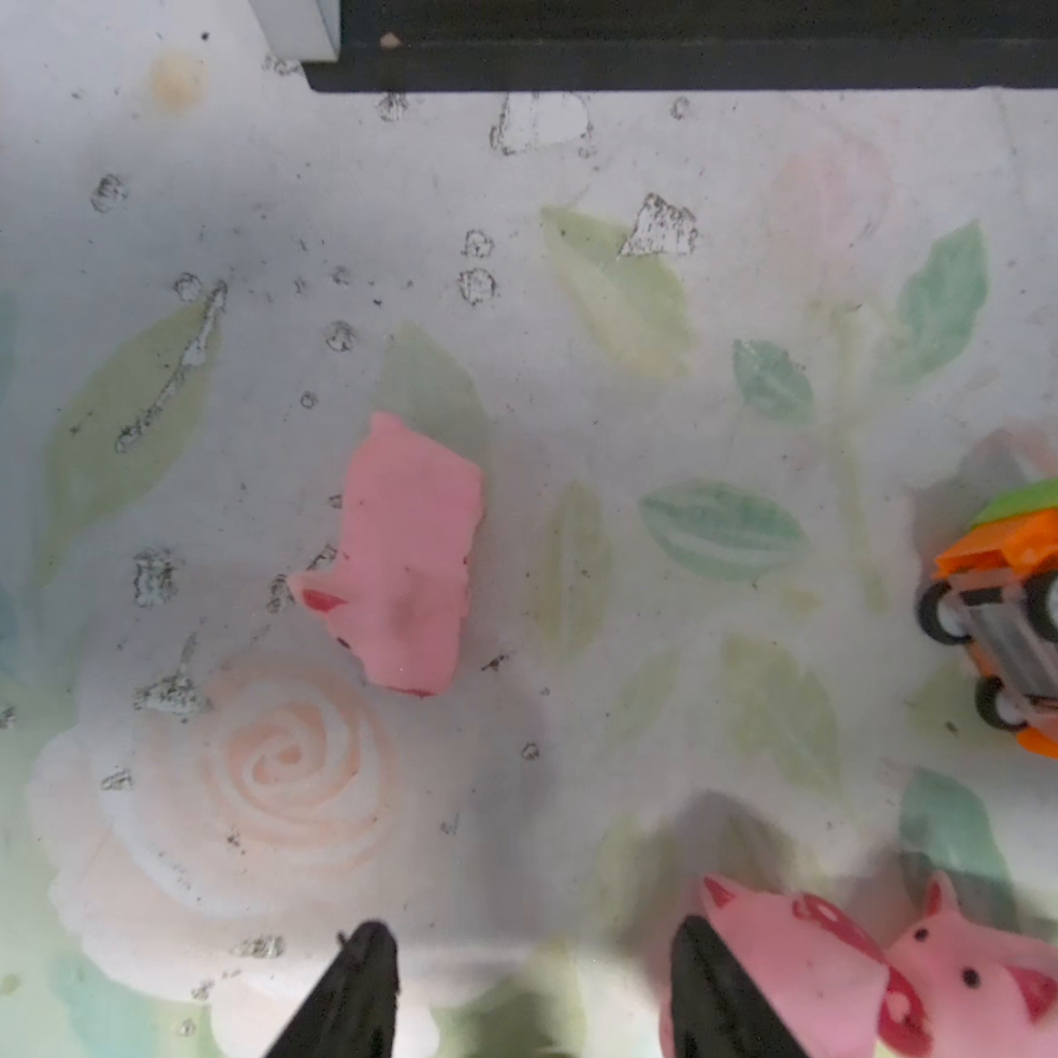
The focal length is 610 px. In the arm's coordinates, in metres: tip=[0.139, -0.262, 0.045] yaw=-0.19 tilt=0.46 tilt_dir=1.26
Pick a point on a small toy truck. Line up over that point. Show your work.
Small toy truck: at (1051, 592)
Spot straight below the gripper: (522, 833)
Error right in the picture ≈ 0.090 m
Error up in the picture ≈ 0.049 m
Picture right, in the arm's axes = (cos(yaw), sin(yaw)) = (cos(-0.19), sin(-0.19)) = (0.982, -0.189)
Picture up, in the arm's axes = (-sin(yaw), cos(yaw)) = (0.189, 0.982)
Move = error right * picture right + error up * picture up = 0.090 * (0.982, -0.189) + 0.049 * (0.189, 0.982) = (0.098, 0.031) m
Goal = tip + move = (0.139, -0.262) + (0.098, 0.031) = (0.237, -0.231) m
Distance to move = sqrt(0.098^2 + 0.031^2) = 0.103 m
Lined up to begin with (within 0.02 m)? 0.103 >= 0.02, so no
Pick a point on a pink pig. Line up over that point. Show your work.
Pink pig: at (1002, 1014)
Spot straight below the gripper: (522, 833)
Error right in the picture ≈ 0.083 m
Error up in the picture ≈ -0.021 m
Picture right, in the arm's axes = (cos(yaw), sin(yaw)) = (cos(-0.19), sin(-0.19)) = (0.982, -0.189)
Picture up, in the arm's axes = (-sin(yaw), cos(yaw)) = (0.189, 0.982)
Move = error right * picture right + error up * picture up = 0.083 * (0.982, -0.189) + (-0.021) * (0.189, 0.982) = (0.078, -0.036) m
Goal = tip + move = (0.139, -0.262) + (0.078, -0.036) = (0.217, -0.298) m
Distance to move = sqrt(0.078^2 + (-0.036)^2) = 0.086 m
Lined up to begin with (within 0.02 m)? 0.086 >= 0.02, so no
